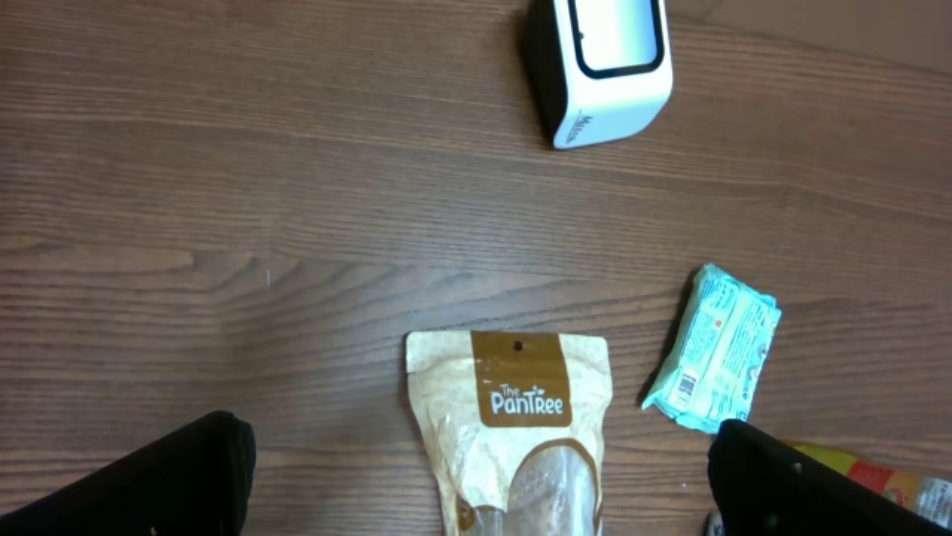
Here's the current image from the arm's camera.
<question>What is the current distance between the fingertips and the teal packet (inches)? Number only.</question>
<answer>12.6</answer>
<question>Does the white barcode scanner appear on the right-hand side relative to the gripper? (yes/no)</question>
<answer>Yes</answer>
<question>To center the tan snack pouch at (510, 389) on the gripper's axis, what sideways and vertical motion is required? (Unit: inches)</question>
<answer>right 0.9, down 5.4</answer>
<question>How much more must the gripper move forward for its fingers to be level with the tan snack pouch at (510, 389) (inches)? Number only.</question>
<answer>7.0</answer>
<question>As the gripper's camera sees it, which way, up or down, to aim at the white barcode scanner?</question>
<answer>up</answer>
